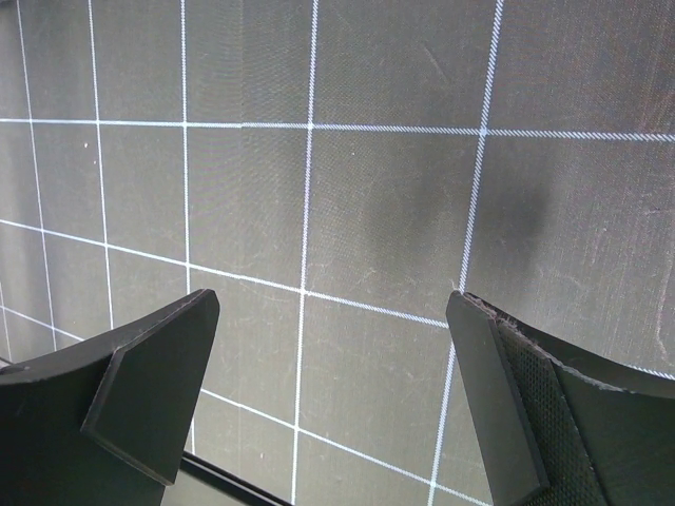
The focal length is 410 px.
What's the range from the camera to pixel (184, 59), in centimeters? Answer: Approximately 29.4 centimeters.
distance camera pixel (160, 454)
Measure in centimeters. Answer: Looks like 10.5 centimeters.
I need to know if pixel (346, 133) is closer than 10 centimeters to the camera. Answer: No.
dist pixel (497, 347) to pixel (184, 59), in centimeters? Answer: ~29.1 centimeters
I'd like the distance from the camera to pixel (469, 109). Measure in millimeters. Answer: The camera is 212 millimeters from pixel (469, 109).
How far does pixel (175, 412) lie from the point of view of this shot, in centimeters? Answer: 11.4 centimeters or so.
